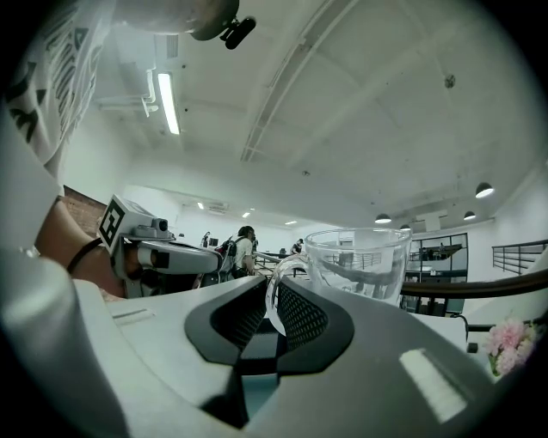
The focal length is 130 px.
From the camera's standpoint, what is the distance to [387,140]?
203.3cm

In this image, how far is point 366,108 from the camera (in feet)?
5.061

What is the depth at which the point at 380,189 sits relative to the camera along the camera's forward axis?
375.9cm

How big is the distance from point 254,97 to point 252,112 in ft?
1.064

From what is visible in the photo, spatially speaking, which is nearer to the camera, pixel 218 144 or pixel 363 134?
pixel 363 134

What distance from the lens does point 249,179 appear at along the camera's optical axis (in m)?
3.364

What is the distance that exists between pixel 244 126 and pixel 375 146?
2.972 metres

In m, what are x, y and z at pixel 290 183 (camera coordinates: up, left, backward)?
(1.078, -0.494, -3.825)

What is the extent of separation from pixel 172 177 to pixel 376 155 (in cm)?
507.0

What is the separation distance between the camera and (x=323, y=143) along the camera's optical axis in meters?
2.600

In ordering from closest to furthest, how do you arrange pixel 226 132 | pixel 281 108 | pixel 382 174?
pixel 281 108 → pixel 226 132 → pixel 382 174

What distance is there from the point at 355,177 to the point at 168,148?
5.430m

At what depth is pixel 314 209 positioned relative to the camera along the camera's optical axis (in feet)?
13.521

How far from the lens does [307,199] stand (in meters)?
4.029

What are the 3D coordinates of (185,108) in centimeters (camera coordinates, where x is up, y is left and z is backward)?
(205.0, 167.7, -168.6)

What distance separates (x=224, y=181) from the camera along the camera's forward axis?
3.102m

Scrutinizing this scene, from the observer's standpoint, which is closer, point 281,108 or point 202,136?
point 281,108

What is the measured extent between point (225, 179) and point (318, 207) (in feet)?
9.806

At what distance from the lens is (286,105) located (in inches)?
70.60

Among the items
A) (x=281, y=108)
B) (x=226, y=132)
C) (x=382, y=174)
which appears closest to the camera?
(x=281, y=108)

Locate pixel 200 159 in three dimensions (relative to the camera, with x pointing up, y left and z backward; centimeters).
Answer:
(150.4, 186.6, -287.8)

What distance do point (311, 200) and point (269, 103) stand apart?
3.002 meters
